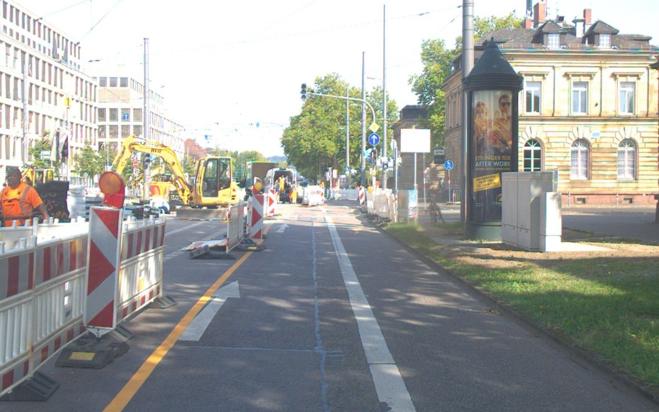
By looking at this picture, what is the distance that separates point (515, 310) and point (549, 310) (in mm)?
523

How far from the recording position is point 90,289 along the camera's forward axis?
7.06 m

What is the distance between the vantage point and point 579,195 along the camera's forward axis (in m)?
55.2

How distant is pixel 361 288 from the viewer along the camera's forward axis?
40.5 feet

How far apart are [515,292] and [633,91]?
4931 centimetres

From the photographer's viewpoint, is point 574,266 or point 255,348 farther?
point 574,266

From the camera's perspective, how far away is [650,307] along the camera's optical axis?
9165mm

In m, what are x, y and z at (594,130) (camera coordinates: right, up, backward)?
(18.75, 5.08, -55.24)

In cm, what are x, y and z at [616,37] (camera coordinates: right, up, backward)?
(2105, 1176, -5719)

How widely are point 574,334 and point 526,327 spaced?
1.11 m

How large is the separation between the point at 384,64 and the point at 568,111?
1335cm

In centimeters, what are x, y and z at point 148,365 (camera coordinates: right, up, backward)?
(-155, -130, -675)

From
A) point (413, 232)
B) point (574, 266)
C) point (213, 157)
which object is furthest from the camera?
point (213, 157)

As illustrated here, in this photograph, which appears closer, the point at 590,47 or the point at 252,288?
the point at 252,288

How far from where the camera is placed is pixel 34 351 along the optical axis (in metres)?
5.71

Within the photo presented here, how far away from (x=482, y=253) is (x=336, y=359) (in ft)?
32.1

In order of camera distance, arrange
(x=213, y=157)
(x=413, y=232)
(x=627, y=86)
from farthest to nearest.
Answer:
(x=627, y=86) → (x=213, y=157) → (x=413, y=232)

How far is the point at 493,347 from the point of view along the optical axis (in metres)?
7.88

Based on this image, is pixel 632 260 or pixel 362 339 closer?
pixel 362 339

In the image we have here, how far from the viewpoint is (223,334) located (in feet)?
27.2

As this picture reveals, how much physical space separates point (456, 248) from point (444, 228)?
26.0 ft

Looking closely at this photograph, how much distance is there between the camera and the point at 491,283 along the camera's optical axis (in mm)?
11762

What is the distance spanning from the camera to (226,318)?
30.0ft
